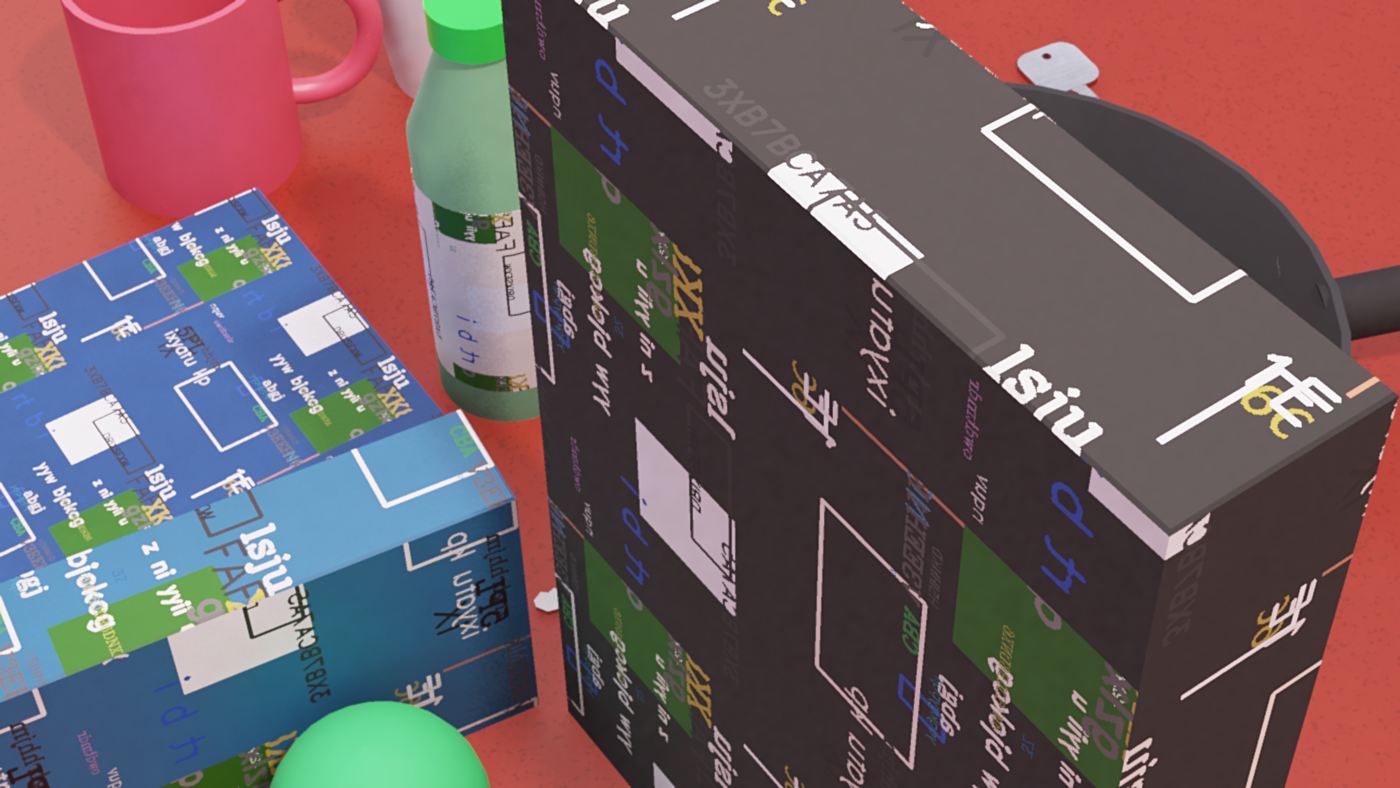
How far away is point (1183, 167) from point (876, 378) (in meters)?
0.411

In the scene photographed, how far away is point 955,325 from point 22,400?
0.451 metres

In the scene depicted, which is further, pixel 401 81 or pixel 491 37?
pixel 401 81

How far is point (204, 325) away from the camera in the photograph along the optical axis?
2.663 feet

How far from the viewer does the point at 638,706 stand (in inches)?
26.30

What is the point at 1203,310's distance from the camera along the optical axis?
43.0 cm

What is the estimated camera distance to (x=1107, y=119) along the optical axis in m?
0.850

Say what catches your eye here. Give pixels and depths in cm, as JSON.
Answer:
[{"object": "bottle", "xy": [472, 214], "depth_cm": 74.1}]

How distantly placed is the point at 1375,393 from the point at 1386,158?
0.507m

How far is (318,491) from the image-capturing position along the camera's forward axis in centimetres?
66.0

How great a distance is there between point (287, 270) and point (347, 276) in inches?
1.36

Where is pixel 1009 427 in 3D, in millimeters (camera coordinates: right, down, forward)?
(55, 6, 424)

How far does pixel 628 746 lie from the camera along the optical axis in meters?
0.692

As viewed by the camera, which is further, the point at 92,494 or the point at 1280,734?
the point at 92,494

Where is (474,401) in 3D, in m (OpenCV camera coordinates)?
(-0.076, 0.003, 0.807)

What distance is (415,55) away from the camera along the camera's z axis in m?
0.903

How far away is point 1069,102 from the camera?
0.853 m

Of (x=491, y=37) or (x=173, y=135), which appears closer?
(x=491, y=37)
